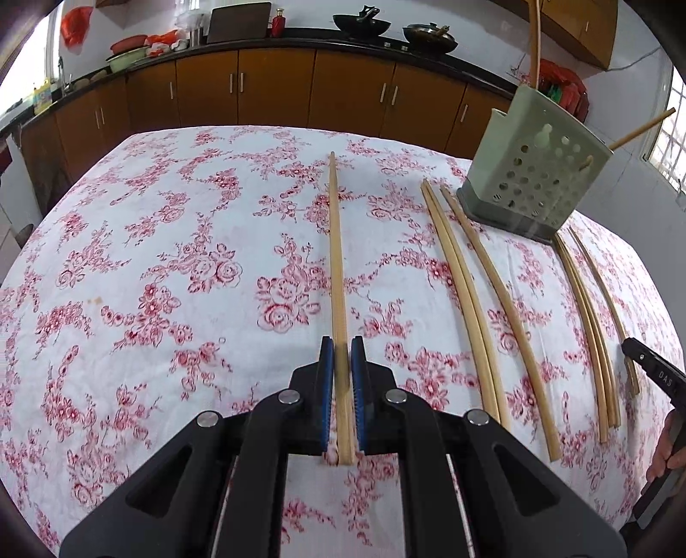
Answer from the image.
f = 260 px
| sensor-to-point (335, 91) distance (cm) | 105.7 |
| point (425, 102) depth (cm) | 107.7 |
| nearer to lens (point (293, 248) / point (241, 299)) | point (241, 299) |
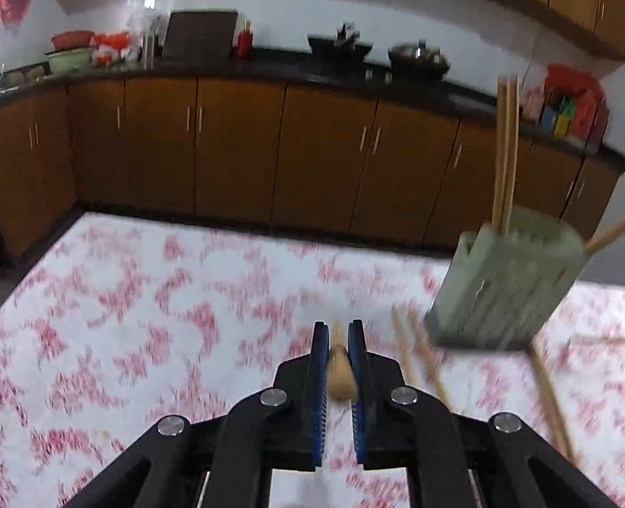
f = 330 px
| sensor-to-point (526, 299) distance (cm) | 27.7 |
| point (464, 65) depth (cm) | 159.2 |
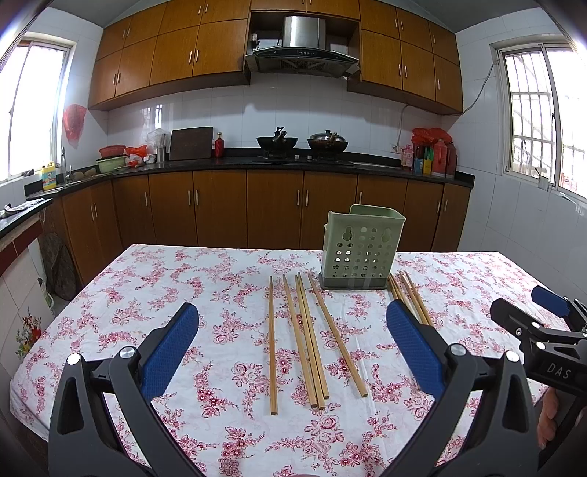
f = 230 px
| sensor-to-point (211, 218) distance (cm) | 154.0 |
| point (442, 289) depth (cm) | 40.0 |
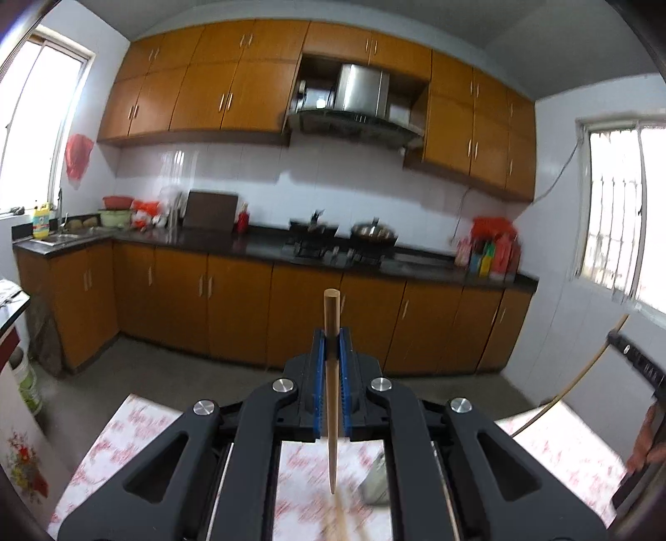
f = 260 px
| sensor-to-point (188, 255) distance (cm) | 130.0 |
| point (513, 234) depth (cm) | 176.8 |
